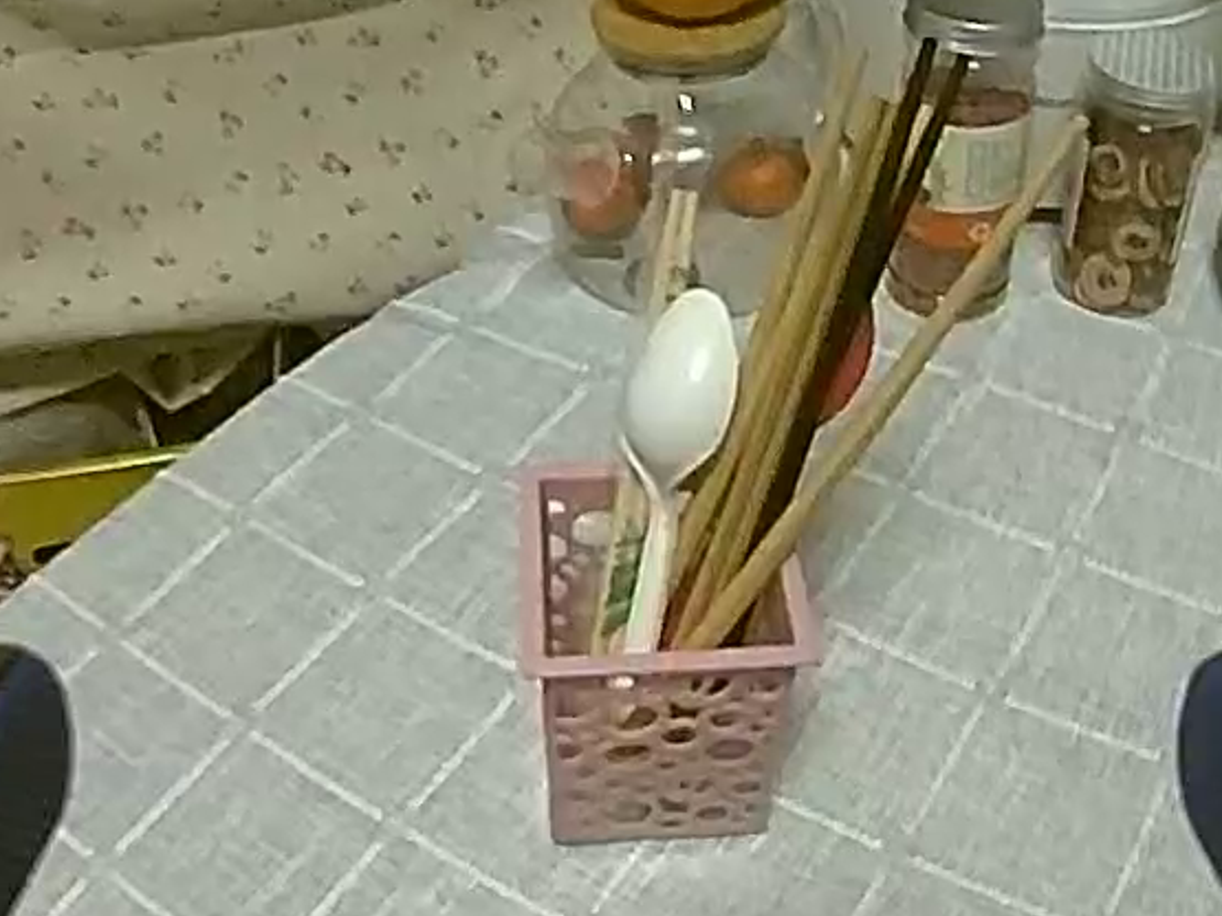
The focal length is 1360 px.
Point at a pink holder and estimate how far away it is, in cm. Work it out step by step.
Pixel: (648, 740)
Endpoints: (522, 655), (817, 655)
Span in the image = 817 - 522 = 295 px
Physical span ~ 7.6 cm
Distance from the camera = focal length * physical span / span in the image = 1360 * 7.6 / 295 = 35.0 cm
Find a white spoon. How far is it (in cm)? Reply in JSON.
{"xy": [683, 382], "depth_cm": 36.5}
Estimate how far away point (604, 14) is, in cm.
57.3
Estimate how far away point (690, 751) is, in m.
0.370
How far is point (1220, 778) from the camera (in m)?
0.107
